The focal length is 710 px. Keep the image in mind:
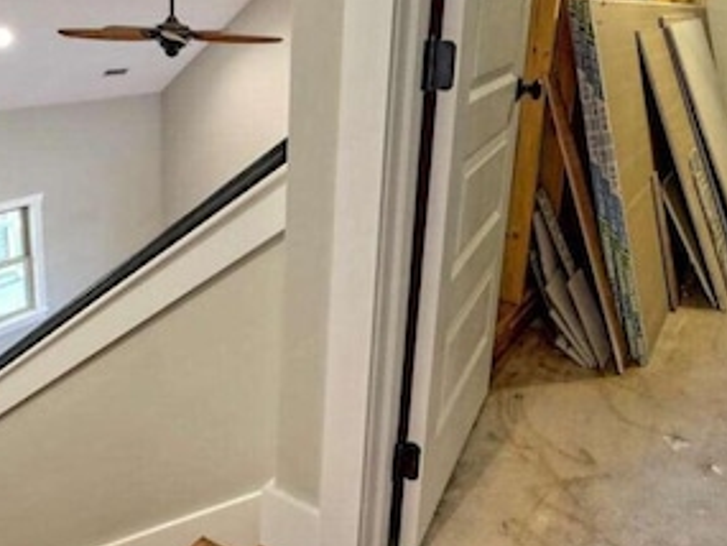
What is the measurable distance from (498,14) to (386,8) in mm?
467

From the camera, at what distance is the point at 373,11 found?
3.60 feet

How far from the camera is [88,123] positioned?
6.21 m

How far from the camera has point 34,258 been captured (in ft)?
20.0

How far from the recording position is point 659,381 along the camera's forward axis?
7.95ft

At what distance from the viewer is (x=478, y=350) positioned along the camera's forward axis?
1914 mm

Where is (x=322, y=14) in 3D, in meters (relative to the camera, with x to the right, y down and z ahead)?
(-0.07, -0.44, 1.15)

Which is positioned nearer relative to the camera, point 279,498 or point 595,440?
point 279,498

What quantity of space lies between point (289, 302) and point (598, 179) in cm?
131

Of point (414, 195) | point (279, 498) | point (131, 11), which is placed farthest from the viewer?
point (131, 11)

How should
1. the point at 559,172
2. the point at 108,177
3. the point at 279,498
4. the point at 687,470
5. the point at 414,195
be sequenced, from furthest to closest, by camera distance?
the point at 108,177, the point at 559,172, the point at 687,470, the point at 279,498, the point at 414,195

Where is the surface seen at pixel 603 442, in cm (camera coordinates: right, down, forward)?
(64, 45, 209)

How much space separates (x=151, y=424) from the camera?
5.82 ft

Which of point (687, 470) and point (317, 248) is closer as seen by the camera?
point (317, 248)

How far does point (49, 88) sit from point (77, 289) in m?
2.02

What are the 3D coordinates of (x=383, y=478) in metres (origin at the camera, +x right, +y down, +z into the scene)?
(0.03, 0.39, 1.46)

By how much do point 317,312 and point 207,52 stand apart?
5804 millimetres

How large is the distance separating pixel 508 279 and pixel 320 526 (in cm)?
132

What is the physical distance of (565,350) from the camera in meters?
2.54

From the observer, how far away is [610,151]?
7.36 ft

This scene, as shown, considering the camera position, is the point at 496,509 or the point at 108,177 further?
the point at 108,177

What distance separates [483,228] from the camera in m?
1.73

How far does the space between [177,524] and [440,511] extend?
652mm
